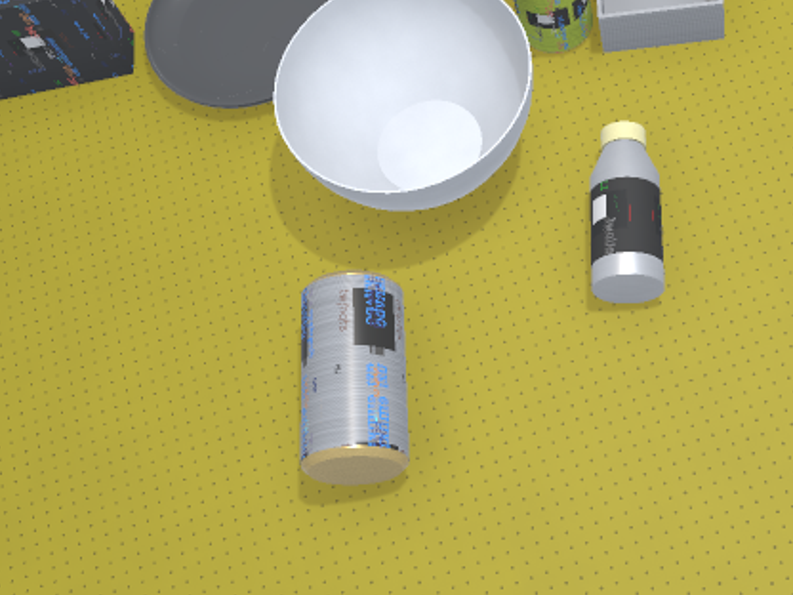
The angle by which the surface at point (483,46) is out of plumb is 30°.
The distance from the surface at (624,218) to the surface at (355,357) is 19.0 centimeters.
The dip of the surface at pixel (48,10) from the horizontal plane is 90°.
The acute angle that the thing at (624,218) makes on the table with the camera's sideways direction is 87°.
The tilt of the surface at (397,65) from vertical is 39°.
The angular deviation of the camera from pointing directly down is 28°.
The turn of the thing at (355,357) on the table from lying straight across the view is 88°.
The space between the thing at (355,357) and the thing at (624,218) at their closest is 12.2 centimeters.
